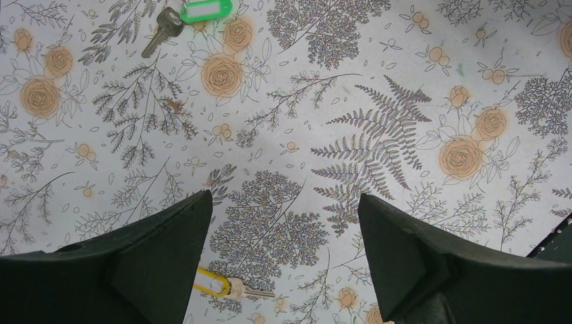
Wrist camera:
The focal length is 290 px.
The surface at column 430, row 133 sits 27.0 centimetres from the camera.
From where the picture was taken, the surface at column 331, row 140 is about 27.5 centimetres away.
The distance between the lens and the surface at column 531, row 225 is 27.4 centimetres.
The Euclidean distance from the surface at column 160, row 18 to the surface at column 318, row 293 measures 30.6 centimetres.
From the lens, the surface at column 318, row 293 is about 29.0 centimetres away.
